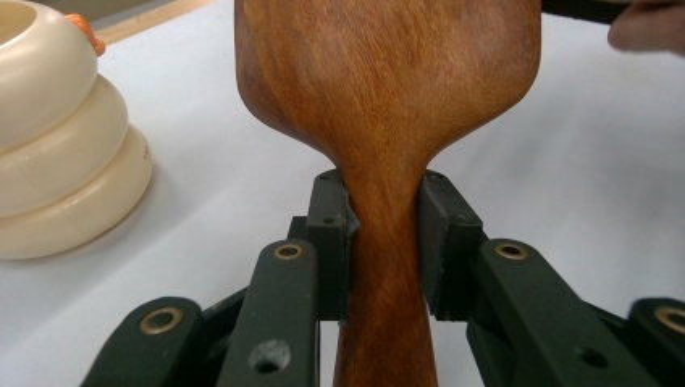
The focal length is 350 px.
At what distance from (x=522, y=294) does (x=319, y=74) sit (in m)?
0.059

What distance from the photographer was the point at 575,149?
0.230 meters

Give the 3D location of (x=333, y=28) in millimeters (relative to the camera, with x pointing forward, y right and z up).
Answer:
(77, -2, 37)

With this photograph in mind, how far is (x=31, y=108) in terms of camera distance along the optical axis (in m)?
0.141

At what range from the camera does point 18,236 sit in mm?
169

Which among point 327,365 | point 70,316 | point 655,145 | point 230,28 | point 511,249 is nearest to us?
point 511,249

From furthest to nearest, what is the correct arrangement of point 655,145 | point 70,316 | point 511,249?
point 655,145 → point 70,316 → point 511,249

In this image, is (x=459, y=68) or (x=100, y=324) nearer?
(x=459, y=68)

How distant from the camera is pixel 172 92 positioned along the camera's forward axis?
0.293m

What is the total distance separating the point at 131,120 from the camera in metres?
0.270

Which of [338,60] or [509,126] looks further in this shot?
[509,126]

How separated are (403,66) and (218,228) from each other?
0.154 metres

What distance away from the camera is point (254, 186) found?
0.717 feet

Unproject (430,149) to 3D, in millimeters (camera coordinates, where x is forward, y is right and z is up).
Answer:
(80, 20, 10)

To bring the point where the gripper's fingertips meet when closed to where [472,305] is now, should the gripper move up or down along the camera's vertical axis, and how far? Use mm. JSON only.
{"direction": "down", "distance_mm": 20}

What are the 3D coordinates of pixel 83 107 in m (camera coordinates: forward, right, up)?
(0.165, -0.123, 0.041)

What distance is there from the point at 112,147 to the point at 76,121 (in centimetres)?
2.1

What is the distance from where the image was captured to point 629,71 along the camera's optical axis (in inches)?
11.24

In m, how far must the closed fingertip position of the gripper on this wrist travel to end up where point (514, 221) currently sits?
0.120

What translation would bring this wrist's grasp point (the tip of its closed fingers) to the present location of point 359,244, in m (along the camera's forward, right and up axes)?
(-0.033, -0.006, -0.009)

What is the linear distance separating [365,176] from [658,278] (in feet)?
0.591

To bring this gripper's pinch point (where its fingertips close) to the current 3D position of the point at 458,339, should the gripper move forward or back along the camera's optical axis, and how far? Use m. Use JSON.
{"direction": "forward", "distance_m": 0.042}

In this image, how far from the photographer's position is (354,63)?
0.252 feet

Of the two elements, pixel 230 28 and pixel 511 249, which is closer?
pixel 511 249

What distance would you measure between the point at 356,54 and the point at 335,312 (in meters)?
0.055

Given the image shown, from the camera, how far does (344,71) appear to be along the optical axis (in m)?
0.077

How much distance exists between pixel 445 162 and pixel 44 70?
0.683 ft
